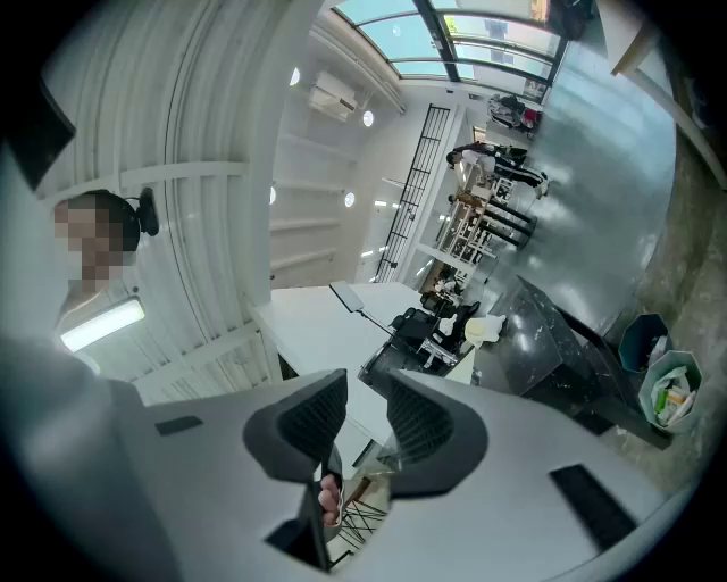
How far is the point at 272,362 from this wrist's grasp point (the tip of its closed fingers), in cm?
325.7

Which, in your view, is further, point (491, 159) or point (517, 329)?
point (491, 159)

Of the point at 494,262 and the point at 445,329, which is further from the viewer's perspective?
the point at 494,262

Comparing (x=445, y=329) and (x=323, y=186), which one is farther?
(x=323, y=186)

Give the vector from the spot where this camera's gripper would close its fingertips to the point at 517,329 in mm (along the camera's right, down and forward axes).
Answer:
(431, 65, 268)

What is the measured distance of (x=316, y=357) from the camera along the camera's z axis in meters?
1.647

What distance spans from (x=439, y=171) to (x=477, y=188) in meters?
3.708

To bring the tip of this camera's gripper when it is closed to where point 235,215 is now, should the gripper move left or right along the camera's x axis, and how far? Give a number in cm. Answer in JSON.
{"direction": "left", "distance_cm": 130.4}

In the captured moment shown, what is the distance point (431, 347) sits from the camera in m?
0.844

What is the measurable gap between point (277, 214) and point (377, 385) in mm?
5737

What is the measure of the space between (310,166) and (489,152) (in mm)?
5300

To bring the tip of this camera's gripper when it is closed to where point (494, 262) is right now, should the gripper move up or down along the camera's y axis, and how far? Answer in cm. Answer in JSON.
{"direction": "up", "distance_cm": 63.2}

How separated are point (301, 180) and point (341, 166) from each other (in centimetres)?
176.1

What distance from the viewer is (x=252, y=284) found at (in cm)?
173.7

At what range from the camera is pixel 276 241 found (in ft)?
18.426

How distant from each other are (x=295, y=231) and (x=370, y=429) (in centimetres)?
640.5

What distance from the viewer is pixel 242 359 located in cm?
239.7

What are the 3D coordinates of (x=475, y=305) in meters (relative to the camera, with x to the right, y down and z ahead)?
(2.269, 0.384, 3.140)

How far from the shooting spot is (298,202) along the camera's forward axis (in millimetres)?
5448

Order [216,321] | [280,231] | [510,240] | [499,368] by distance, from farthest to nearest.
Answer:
[280,231] → [510,240] → [216,321] → [499,368]

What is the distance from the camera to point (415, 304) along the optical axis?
4.667 meters

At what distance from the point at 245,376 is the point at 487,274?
5573 millimetres

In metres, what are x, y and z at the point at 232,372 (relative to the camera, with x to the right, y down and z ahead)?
(-2.250, 1.463, 2.311)

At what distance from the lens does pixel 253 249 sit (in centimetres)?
152.5

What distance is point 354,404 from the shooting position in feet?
4.638

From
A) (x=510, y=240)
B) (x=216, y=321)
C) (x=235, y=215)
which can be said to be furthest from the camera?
(x=510, y=240)

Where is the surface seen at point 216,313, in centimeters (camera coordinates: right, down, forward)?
(-182.5, 33.0, 171.4)
